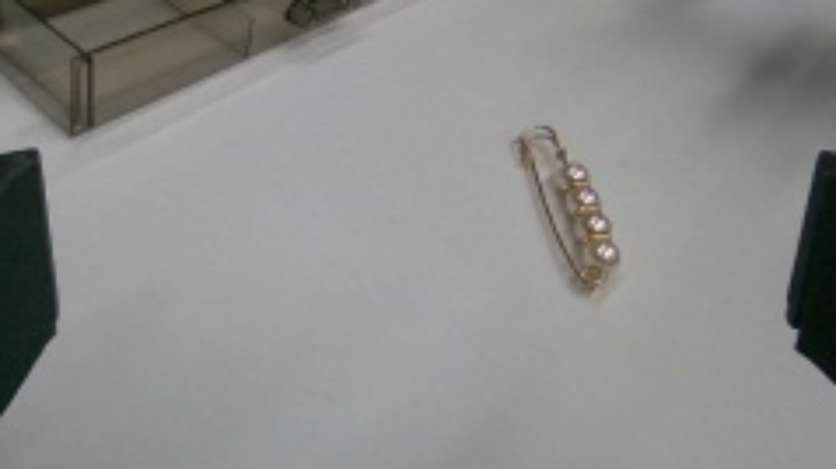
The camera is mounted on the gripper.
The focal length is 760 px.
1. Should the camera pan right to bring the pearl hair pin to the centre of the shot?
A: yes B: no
A: yes
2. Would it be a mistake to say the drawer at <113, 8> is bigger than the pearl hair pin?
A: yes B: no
B: no
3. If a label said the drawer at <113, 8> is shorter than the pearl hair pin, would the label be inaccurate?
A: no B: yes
B: yes
